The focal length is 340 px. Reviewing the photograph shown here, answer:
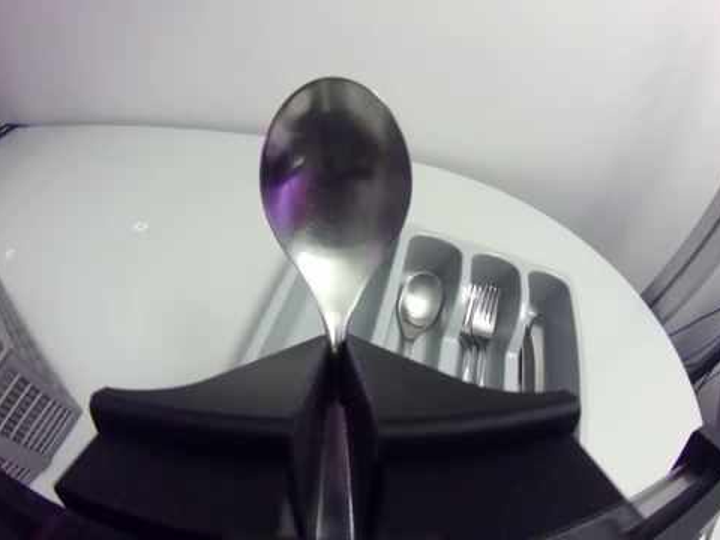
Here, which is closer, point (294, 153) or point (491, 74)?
point (294, 153)

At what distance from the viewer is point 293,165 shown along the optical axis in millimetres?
90

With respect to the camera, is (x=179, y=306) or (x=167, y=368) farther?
(x=179, y=306)

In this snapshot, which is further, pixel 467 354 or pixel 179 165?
pixel 179 165

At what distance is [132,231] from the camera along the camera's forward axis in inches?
13.98

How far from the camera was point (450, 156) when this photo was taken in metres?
0.548

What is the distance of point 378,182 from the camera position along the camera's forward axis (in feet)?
0.311

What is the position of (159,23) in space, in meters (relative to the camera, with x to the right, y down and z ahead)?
(-0.340, -0.423, 0.395)

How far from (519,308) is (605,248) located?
0.529 m

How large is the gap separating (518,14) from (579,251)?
14.59 inches

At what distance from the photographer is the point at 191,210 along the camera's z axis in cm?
39.5

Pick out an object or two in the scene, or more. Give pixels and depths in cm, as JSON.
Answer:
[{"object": "smaller spoon", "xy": [420, 300], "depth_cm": 32.8}, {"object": "fork", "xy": [477, 318], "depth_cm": 32.6}, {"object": "white table", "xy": [128, 179], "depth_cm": 42.1}, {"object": "large polished steel spoon", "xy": [335, 165], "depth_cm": 9.1}, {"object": "grey plastic drawer organizer", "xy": [563, 288], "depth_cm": 32.3}]

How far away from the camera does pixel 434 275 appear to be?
1.143 ft

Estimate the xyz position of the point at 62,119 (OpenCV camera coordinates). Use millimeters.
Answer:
(-734, -366, 538)

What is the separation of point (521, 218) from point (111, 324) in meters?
0.557

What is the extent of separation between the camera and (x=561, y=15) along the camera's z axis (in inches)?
12.95

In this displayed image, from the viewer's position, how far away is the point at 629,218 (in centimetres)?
55.8

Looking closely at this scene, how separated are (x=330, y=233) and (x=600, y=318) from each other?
437 millimetres
